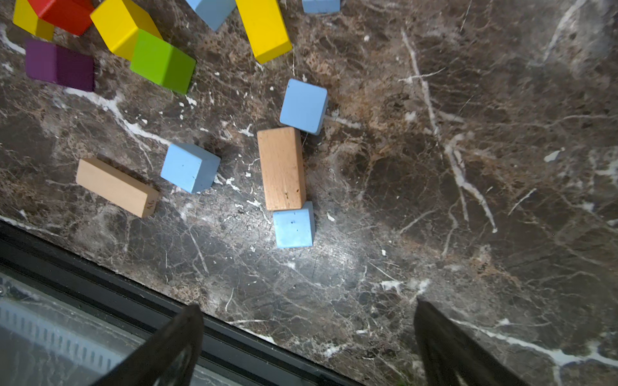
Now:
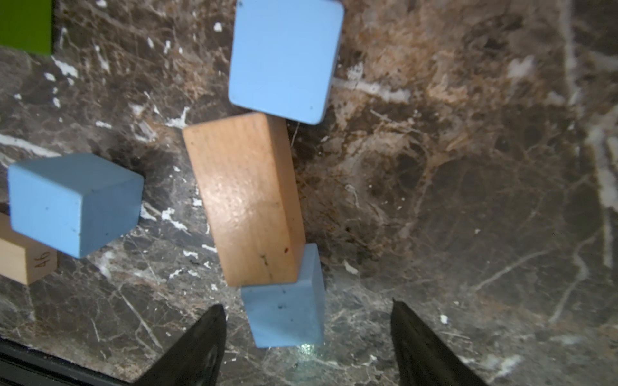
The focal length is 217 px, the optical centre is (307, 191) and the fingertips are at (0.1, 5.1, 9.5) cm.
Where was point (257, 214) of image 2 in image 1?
[285, 172]
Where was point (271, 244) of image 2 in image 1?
[291, 187]
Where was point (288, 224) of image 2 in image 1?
[299, 178]
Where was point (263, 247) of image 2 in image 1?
[286, 189]
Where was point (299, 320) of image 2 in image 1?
[301, 230]
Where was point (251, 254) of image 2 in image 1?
[280, 192]
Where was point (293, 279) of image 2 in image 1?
[299, 207]
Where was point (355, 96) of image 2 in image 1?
[335, 124]
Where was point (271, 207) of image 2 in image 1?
[292, 169]
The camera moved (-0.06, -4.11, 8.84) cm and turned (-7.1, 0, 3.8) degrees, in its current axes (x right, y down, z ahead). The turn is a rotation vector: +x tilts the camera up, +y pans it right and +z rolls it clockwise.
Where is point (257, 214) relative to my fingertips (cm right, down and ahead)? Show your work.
Match in image 1: (285, 172)
Lens distortion: small
With the camera's turn undone = (285, 172) rotated by (7.1, 0, -3.8) degrees = (282, 146)
Disparity in y = 146 − 214 = -68 px
Pixels from centre = 146 − 191 = -45 px
Depth = (focal length × move down − pixels from centre × move ahead) / disparity = (217 × (-4.11) − (-45) × 8.84) / (-68) = (-891.87 − (-397.8)) / (-68) = -494.07 / (-68) = 7.3 cm
Right of the camera = (x − centre x) × depth / focal length = (257 − 307) × 7.3 / 217 = -1.7 cm
Down from the camera = (y − centre y) × depth / focal length = (214 − 191) × 7.3 / 217 = 0.8 cm
Offset = (right, down, depth) − fingertips = (-1.7, 0.8, 7.3) − (0.1, 5.1, 9.5) = (-1.8, -4.3, -2.2) cm
Between the fingers? no
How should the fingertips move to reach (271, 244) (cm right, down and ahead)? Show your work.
Match in image 1: (291, 187)
Lens distortion: small
With the camera's turn undone = (291, 187) rotated by (7.1, 0, -3.8) degrees = (290, 161)
Disparity in y = 161 − 244 = -83 px
Pixels from centre = 161 − 191 = -30 px
Depth = (focal length × move down − pixels from centre × move ahead) / disparity = (217 × (-4.11) − (-30) × 8.84) / (-83) = (-891.87 − (-265.2)) / (-83) = -626.67 / (-83) = 7.6 cm
Right of the camera ≈ -1.3 cm
Down from the camera ≈ 1.7 cm
Offset = (right, down, depth) − fingertips = (-1.3, 1.7, 7.6) − (0.1, 5.1, 9.5) = (-1.4, -3.4, -1.9) cm
Between the fingers? no
